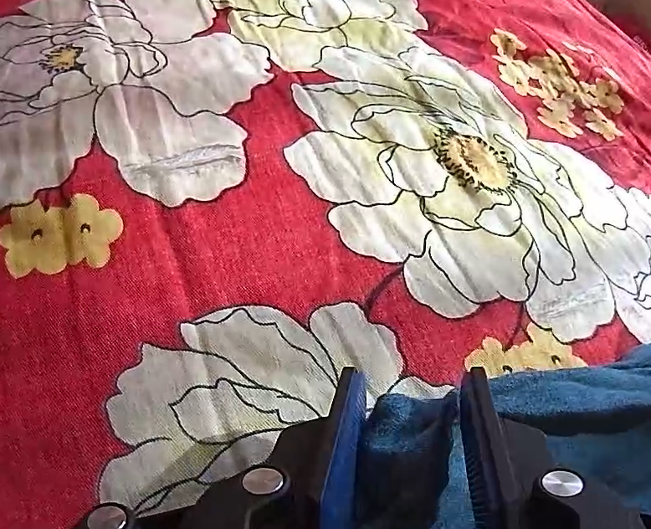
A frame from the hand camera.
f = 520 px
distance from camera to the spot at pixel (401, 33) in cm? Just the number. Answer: 27.6
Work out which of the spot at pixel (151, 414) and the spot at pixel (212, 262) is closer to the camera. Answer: spot at pixel (151, 414)
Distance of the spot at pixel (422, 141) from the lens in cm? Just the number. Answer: 22.3
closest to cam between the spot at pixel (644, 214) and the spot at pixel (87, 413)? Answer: spot at pixel (87, 413)
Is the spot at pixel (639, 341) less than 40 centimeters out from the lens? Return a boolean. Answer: True
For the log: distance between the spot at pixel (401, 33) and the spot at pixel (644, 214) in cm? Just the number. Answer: 17.4
